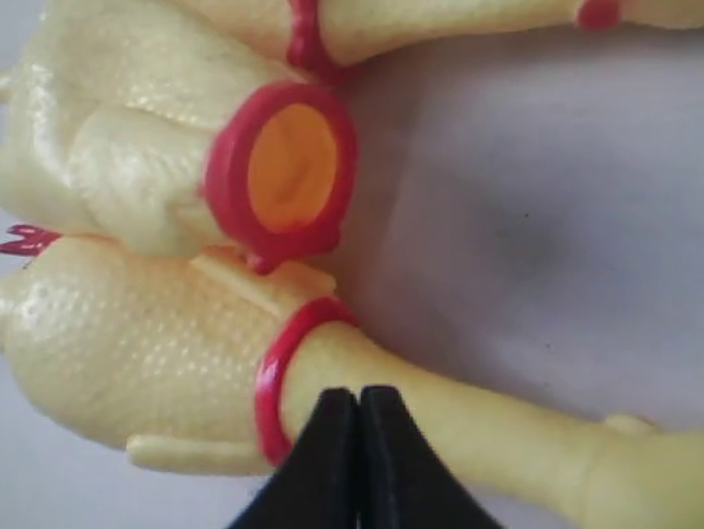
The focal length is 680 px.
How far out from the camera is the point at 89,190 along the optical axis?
19.2cm

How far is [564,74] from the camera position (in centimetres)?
22.9

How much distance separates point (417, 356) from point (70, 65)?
0.145 metres

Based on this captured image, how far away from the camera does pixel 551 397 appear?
20.9 cm

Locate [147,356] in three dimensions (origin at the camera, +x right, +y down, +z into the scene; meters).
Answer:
(-0.063, 0.028, 0.214)

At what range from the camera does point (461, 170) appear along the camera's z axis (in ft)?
0.793

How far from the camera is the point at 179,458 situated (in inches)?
8.57

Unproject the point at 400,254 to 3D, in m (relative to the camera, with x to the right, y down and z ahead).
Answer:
(0.018, -0.004, 0.248)

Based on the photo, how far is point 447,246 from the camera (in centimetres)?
23.9

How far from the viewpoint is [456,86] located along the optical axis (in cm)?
25.0

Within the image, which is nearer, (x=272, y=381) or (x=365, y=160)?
(x=272, y=381)

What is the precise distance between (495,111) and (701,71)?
0.212 ft

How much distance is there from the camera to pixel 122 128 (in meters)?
0.191

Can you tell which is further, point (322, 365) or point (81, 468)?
point (81, 468)

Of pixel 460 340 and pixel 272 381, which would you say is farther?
pixel 460 340

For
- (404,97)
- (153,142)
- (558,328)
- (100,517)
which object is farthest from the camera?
(100,517)

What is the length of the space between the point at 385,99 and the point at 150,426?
0.481 feet

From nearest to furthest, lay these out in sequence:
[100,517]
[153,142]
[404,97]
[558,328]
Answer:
[153,142]
[558,328]
[404,97]
[100,517]

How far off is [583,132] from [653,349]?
72mm

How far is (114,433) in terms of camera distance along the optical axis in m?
0.224

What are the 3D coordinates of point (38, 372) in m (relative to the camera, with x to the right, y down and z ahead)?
(-0.102, 0.035, 0.227)

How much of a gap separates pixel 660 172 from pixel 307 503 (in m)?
0.168

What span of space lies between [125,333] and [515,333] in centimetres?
12.4
